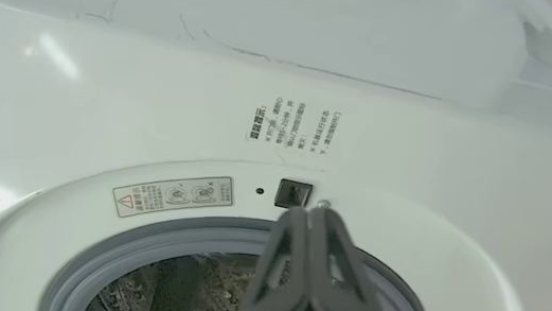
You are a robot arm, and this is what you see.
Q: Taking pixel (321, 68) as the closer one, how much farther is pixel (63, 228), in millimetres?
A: 92 mm
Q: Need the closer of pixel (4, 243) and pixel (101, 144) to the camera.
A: Pixel (101, 144)
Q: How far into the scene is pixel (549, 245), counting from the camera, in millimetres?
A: 350 mm
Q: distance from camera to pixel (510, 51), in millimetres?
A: 391 mm
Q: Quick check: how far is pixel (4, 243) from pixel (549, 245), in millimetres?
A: 389 mm
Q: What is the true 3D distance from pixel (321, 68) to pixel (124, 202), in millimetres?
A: 169 mm
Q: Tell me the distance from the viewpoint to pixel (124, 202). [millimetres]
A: 364 mm
